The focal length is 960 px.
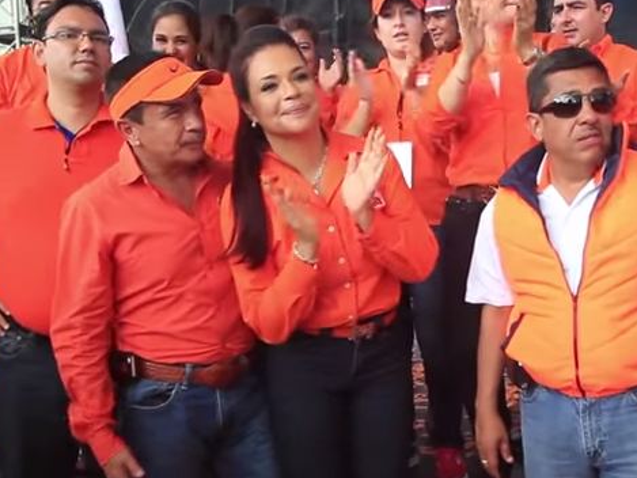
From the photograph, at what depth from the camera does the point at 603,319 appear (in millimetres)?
2374

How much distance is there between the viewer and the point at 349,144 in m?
2.76

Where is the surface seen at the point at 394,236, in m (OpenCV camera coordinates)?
(0.20, -0.01, 2.50)

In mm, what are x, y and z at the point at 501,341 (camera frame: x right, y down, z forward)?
(509, 285, 2687)

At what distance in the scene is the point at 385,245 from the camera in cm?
249

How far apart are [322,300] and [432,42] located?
1960 millimetres

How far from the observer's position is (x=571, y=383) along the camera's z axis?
7.90ft

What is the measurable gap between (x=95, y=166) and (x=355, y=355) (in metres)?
1.04

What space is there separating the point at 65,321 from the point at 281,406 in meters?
0.63

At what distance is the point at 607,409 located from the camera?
2395 mm

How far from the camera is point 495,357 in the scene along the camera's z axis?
106 inches

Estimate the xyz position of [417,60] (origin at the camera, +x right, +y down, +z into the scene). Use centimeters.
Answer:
(41, -74, 403)

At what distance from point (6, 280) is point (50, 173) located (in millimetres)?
364

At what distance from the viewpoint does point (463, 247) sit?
366 centimetres

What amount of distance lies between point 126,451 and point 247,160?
2.78ft

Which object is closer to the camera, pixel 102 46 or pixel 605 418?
pixel 605 418

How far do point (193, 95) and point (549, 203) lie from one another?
101 centimetres

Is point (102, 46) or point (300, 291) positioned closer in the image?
point (300, 291)

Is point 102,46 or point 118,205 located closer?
point 118,205

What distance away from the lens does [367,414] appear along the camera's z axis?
103 inches

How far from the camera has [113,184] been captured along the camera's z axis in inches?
103
